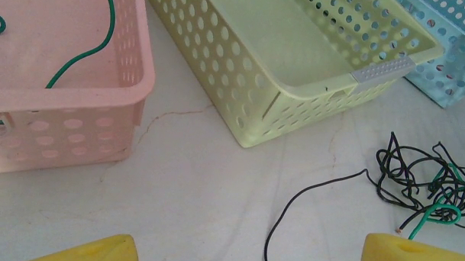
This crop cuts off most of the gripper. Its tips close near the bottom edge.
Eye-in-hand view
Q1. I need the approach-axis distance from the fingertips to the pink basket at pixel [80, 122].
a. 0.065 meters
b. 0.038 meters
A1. a. 0.065 meters

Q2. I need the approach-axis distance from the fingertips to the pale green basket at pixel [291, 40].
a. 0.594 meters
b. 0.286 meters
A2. b. 0.286 meters

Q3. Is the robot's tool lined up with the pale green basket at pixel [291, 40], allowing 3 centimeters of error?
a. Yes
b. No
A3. b. No

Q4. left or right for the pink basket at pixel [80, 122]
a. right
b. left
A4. b. left

